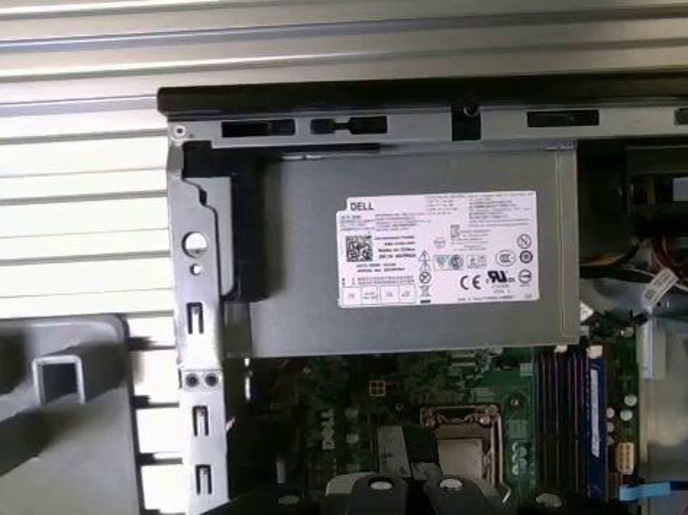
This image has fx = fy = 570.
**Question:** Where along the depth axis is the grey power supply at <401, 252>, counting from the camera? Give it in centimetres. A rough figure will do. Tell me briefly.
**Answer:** Close to 22 centimeters.

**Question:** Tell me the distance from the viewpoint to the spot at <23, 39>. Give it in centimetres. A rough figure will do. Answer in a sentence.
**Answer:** The camera is 38 centimeters from the spot at <23, 39>.

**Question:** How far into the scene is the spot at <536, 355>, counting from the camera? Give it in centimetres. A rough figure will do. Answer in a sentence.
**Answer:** That's 36 centimeters.

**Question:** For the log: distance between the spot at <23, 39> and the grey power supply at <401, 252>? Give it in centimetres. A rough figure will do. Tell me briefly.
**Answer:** Straight line: 31 centimeters.

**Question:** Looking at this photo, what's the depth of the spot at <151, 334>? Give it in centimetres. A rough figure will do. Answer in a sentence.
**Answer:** The camera is 38 centimeters from the spot at <151, 334>.

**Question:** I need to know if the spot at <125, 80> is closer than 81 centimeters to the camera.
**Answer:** yes

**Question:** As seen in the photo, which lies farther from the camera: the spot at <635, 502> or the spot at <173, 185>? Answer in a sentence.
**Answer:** The spot at <635, 502> sits farther back.

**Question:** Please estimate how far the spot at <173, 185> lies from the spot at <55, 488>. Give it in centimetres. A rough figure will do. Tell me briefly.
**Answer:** Estimated: 28 centimeters.

